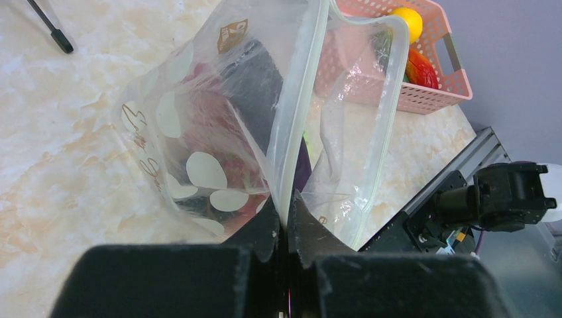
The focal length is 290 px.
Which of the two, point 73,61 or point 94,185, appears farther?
point 73,61

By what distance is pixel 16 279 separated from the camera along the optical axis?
232 mm

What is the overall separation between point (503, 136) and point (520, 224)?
0.386 meters

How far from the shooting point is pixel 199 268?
0.033 m

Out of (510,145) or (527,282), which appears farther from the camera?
(510,145)

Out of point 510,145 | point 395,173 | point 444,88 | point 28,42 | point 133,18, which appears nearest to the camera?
point 28,42

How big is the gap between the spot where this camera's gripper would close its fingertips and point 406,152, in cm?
41.7

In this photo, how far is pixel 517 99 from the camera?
0.606 metres

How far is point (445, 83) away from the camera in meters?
0.549

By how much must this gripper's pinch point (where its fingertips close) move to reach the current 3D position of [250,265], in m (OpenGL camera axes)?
(-0.005, 0.005, 0.110)

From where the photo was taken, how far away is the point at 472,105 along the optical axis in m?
0.670

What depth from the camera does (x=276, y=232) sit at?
0.294 feet

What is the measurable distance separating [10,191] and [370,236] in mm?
407

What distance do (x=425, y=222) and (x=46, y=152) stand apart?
1.643 ft

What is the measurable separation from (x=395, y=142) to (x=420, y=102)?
85 mm

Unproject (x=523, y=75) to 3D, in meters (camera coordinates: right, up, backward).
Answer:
(0.488, 0.171, -0.581)

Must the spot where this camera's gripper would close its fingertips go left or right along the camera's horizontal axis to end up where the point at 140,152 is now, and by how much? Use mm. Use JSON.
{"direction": "left", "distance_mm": 153}

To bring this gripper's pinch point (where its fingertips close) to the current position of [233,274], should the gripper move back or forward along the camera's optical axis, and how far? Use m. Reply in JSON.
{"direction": "back", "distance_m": 0.116}

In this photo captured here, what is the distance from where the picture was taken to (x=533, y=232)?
0.617 m

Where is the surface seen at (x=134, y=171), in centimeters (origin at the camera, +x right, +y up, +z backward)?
(-15.7, -1.3, -29.6)

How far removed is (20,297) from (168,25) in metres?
0.319

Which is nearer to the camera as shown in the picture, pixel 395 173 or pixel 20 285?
pixel 20 285

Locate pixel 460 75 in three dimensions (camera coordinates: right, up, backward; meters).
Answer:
(0.321, 0.154, -0.522)

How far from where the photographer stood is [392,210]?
449 millimetres

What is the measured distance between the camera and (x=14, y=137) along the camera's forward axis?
25.8 cm

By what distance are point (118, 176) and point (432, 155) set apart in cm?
51.4

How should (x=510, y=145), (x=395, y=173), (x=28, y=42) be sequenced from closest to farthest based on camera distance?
1. (x=28, y=42)
2. (x=395, y=173)
3. (x=510, y=145)
